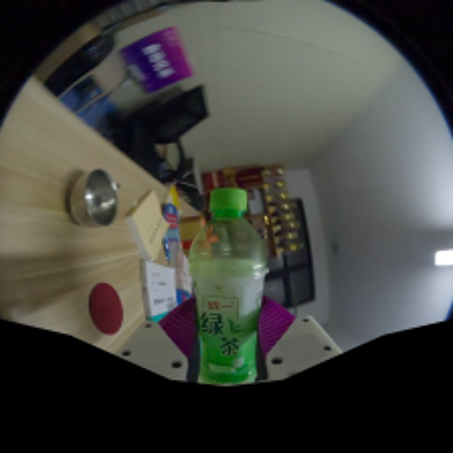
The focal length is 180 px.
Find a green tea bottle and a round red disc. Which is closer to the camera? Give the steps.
Green tea bottle: at (227, 284), depth ≈ 9.7 cm
Round red disc: at (106, 308), depth ≈ 21.4 cm
Compare the depths: 9.7 < 21.4
Closer to the camera: green tea bottle
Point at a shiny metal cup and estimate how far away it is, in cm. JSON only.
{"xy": [94, 195], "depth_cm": 20.1}
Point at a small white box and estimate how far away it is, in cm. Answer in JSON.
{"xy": [160, 280], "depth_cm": 44.8}
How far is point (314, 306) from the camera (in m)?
3.30
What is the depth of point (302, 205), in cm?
342.2
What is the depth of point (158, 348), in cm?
6.6
